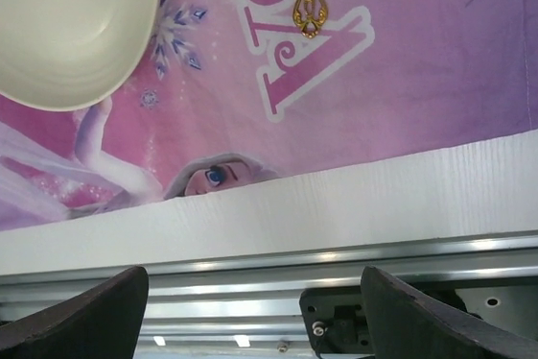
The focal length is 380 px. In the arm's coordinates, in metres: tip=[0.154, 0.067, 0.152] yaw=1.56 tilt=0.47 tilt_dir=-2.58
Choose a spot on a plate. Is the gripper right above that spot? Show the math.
Plate: pixel (53, 46)
Where the gripper would land: (307, 158)
Gap right in the image ≈ -0.192 m
Gap up in the image ≈ 0.070 m
Image right, in the arm's axes = (cos(yaw), sin(yaw)) = (cos(1.56), sin(1.56)) = (0.011, 1.000)
Image up, in the arm's axes = (-sin(yaw), cos(yaw)) = (-1.000, 0.011)
Move = gap right × image right + gap up × image up = -0.192 × (0.011, 1.000) + 0.070 × (-1.000, 0.011) = (-0.072, -0.191) m
Goal = tip + move = (0.154, 0.067) + (-0.072, -0.191) = (0.082, -0.124) m
Distance to move = √((-0.072)² + (-0.191)²) = 0.204 m
Lined up (within 0.02 m)? 0.204 ≥ 0.02, so no
